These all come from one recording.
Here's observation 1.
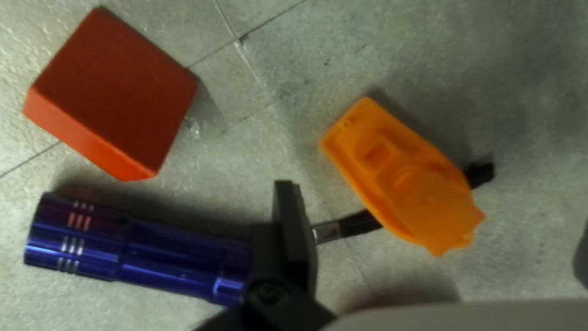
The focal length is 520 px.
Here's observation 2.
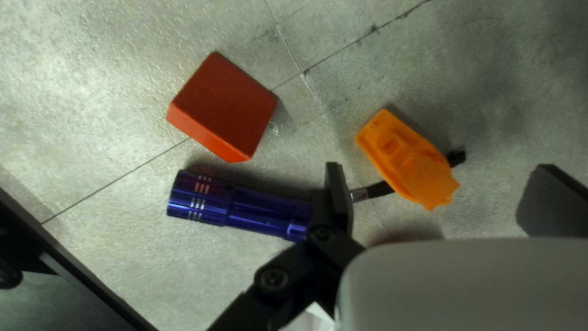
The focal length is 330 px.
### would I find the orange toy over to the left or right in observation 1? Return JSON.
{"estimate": "right"}

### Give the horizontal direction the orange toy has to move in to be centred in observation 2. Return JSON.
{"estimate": "left"}

